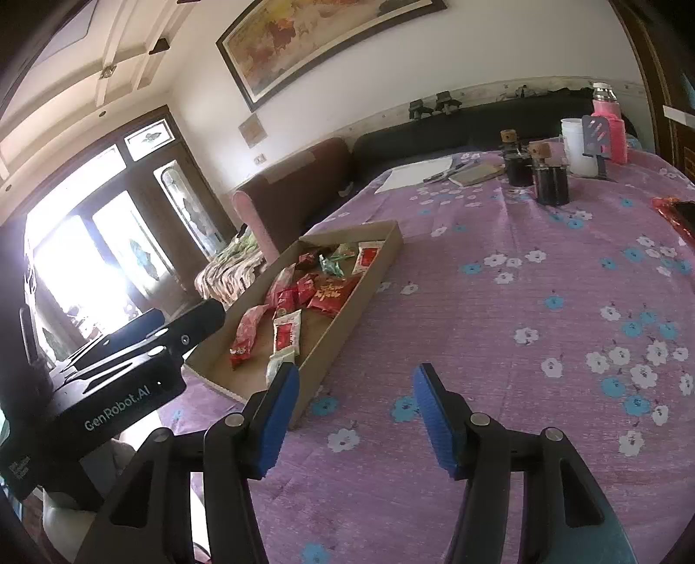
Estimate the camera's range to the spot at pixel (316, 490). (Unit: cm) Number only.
15.2

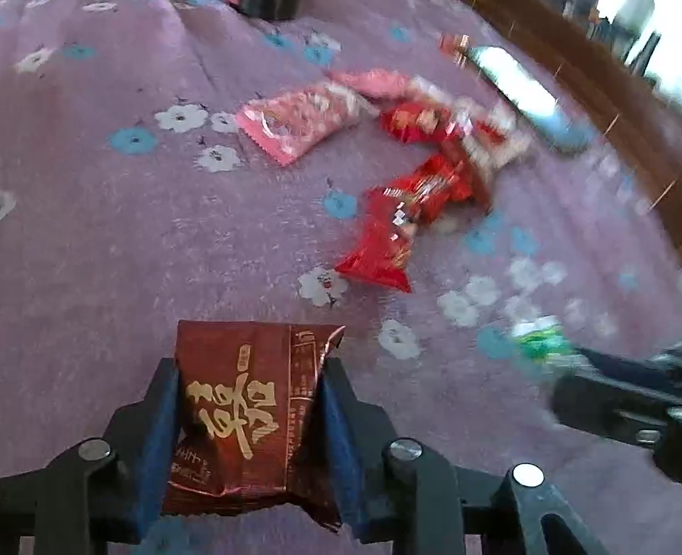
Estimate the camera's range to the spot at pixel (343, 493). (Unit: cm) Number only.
8.1

